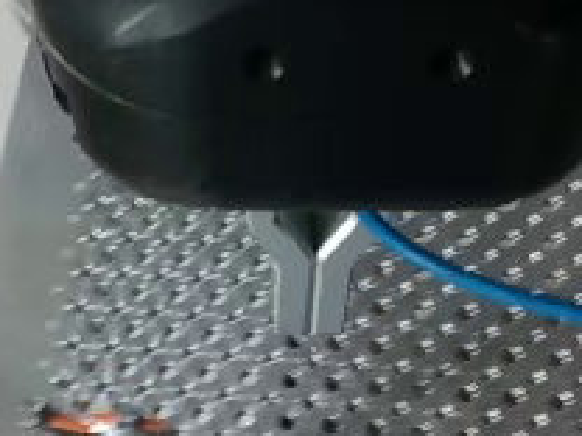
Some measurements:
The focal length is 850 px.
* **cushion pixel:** Cushion not visible
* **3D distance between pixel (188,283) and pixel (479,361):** 6 inches
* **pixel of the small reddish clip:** (99,423)
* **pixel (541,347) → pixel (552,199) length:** 3 inches
